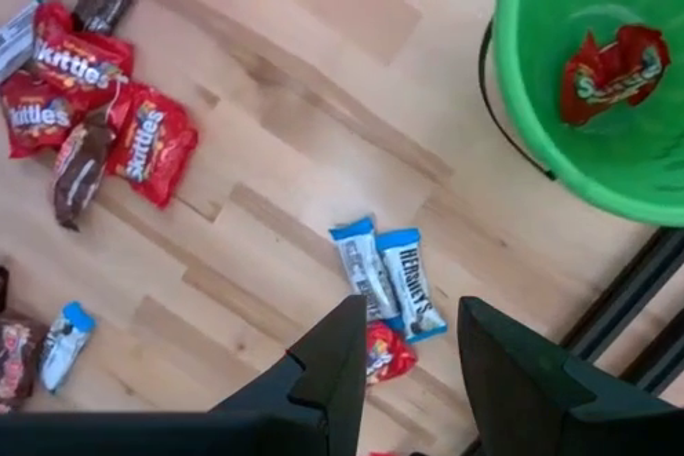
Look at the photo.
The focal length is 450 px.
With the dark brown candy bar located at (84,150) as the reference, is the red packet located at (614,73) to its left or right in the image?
right
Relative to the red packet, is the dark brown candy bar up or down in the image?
down
